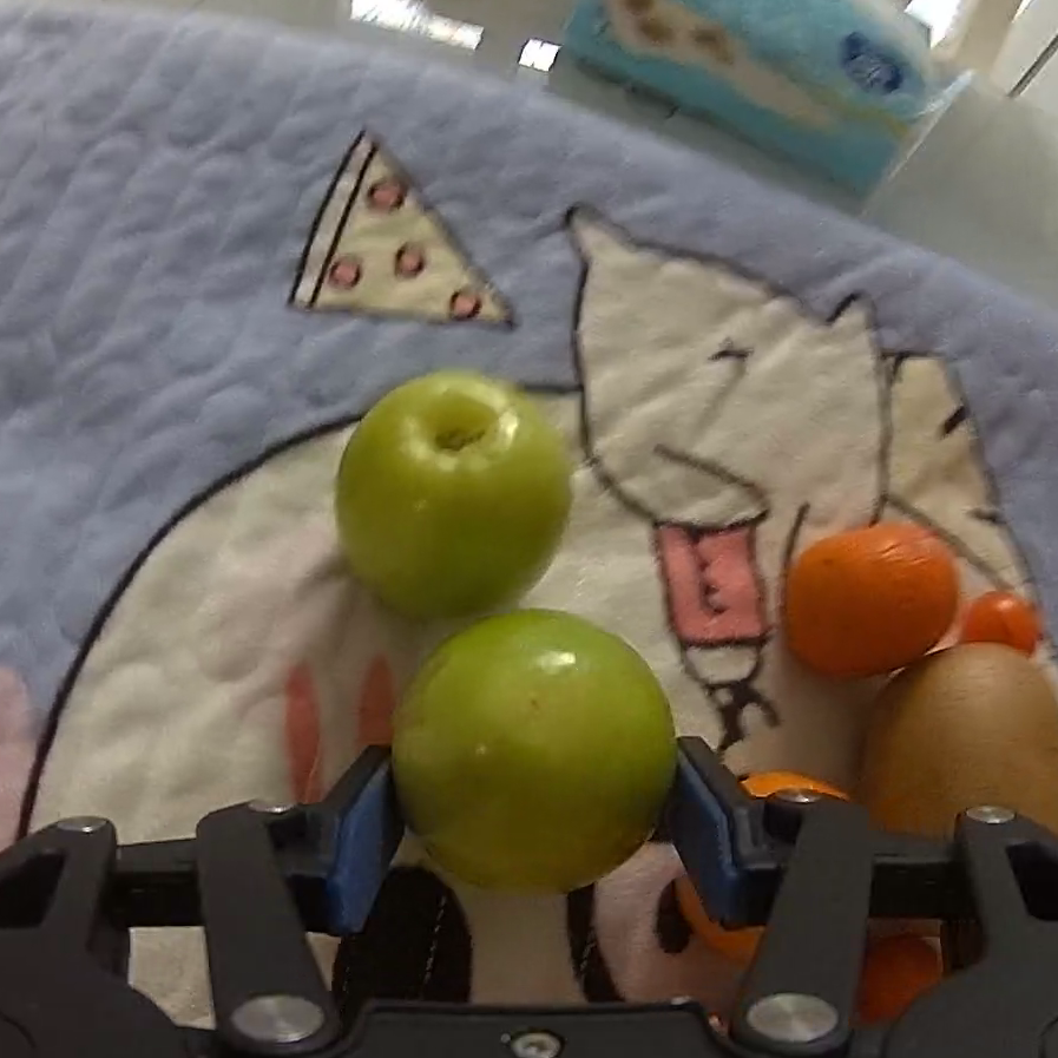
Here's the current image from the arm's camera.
width of the green apple @ <532, 735>? [cm] Return JSON. -> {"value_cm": 4.2}
Estimate how far from the lens the green apple @ <532, 735> is. [cm] Return JSON. -> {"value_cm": 12.0}
